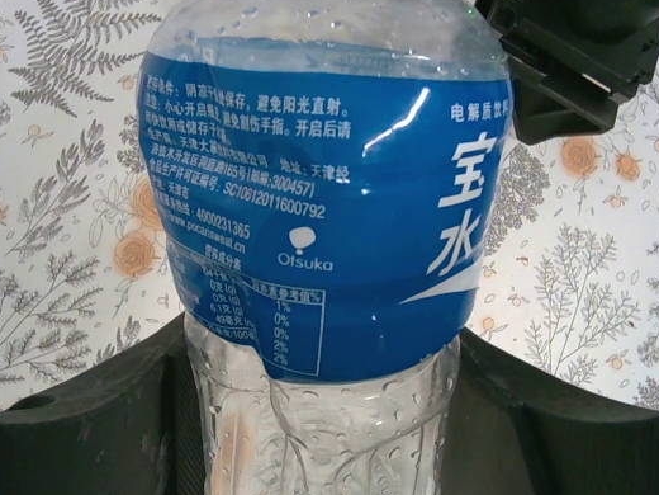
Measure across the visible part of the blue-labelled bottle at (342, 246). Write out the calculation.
Actual size ≈ 5.1 cm
Edge pixels: (169, 246), (482, 246)
Size in pixels = 482 − 169 = 313 px
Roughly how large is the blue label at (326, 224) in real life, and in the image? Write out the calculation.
Actual size ≈ 5.1 cm
Edge pixels: (160, 212), (482, 236)
Size in pixels = √((482 − 160)² + (236 − 212)²) = 323 px
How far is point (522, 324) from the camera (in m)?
0.349
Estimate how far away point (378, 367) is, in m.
0.076
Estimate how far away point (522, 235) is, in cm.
36.0
